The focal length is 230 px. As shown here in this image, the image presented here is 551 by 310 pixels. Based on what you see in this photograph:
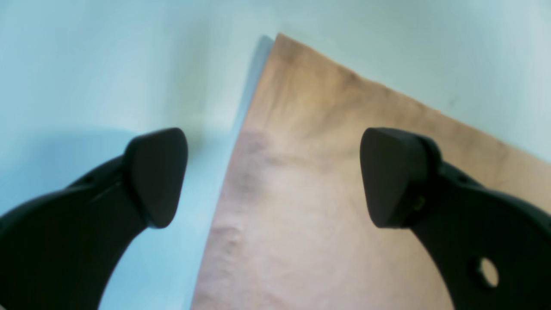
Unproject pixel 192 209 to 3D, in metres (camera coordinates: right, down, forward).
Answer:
(-0.052, 0.031, 0.139)

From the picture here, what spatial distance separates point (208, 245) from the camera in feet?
0.45

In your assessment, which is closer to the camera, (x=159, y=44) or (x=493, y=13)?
(x=159, y=44)

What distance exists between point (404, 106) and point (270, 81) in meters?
0.11

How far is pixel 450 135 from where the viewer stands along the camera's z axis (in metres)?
0.19

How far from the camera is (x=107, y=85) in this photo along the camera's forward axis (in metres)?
0.14

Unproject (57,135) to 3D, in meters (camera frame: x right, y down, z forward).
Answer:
(-0.124, -0.012, 0.128)

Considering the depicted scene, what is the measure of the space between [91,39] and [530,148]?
1.186 feet

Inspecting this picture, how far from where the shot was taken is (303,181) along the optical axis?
0.16 m

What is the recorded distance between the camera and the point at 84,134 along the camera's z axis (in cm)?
13.2

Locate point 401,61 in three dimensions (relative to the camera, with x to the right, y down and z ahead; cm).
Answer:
(10.0, -7.9, 19.3)

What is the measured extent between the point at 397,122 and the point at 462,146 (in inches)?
2.56

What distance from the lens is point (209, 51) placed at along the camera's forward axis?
15.6 cm

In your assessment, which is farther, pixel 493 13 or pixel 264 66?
pixel 493 13

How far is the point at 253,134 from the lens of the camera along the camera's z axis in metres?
0.15

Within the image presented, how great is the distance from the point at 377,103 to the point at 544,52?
8.92 inches

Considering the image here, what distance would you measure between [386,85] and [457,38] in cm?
9.8

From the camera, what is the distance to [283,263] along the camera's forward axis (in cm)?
14.8

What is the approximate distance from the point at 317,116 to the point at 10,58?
186mm

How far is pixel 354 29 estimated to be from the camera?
187 millimetres

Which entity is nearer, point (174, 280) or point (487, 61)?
point (174, 280)
